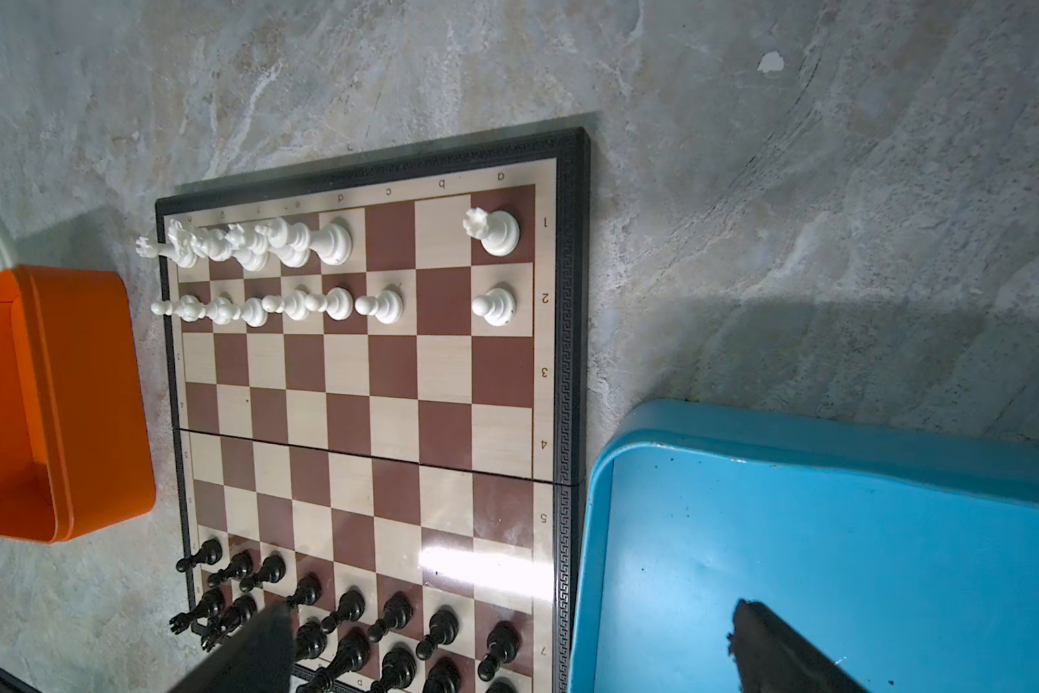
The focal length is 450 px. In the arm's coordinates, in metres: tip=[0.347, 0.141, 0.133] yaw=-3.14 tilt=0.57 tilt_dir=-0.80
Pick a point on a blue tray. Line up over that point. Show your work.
Blue tray: pixel (937, 554)
Where the gripper would land: (584, 512)
Error right in the picture ≈ 0.117 m
Error up in the picture ≈ -0.017 m
Picture right, in the arm's axes = (cos(yaw), sin(yaw)) = (cos(-3.14), sin(-3.14)) = (-1.000, -0.002)
Picture up, in the arm's axes = (-sin(yaw), cos(yaw)) = (0.002, -1.000)
Move = error right * picture right + error up * picture up = 0.117 * (-1.000, -0.002) + (-0.017) * (0.002, -1.000) = (-0.117, 0.017) m
Target = tip + move = (0.347, 0.141) + (-0.117, 0.017) = (0.230, 0.158) m
Length of the move = sqrt((-0.117)^2 + 0.017^2) = 0.118 m
Lined up before moving (within 0.02 m)? 0.118 >= 0.02, so no
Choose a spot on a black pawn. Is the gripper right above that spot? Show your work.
Black pawn: pixel (445, 623)
Where the gripper would land: (584, 512)
Error right in the picture ≈ -0.081 m
Error up in the picture ≈ -0.079 m
Picture right, in the arm's axes = (cos(yaw), sin(yaw)) = (cos(-3.14), sin(-3.14)) = (-1.000, -0.002)
Picture up, in the arm's axes = (-sin(yaw), cos(yaw)) = (0.002, -1.000)
Move = error right * picture right + error up * picture up = -0.081 * (-1.000, -0.002) + (-0.079) * (0.002, -1.000) = (0.081, 0.079) m
Target = tip + move = (0.347, 0.141) + (0.081, 0.079) = (0.428, 0.220) m
Length of the move = sqrt(0.081^2 + 0.079^2) = 0.113 m
Lined up (within 0.02 m)? 0.113 >= 0.02, so no
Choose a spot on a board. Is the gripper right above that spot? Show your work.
Board: pixel (379, 451)
Where the gripper would land: (584, 512)
Error right in the picture ≈ -0.123 m
Error up in the picture ≈ -0.001 m
Picture right, in the arm's axes = (cos(yaw), sin(yaw)) = (cos(-3.14), sin(-3.14)) = (-1.000, -0.002)
Picture up, in the arm's axes = (-sin(yaw), cos(yaw)) = (0.002, -1.000)
Move = error right * picture right + error up * picture up = -0.123 * (-1.000, -0.002) + (-0.001) * (0.002, -1.000) = (0.123, 0.001) m
Target = tip + move = (0.347, 0.141) + (0.123, 0.001) = (0.470, 0.142) m
Length of the move = sqrt(0.123^2 + 0.001^2) = 0.123 m
Lined up (within 0.02 m)? 0.123 >= 0.02, so no
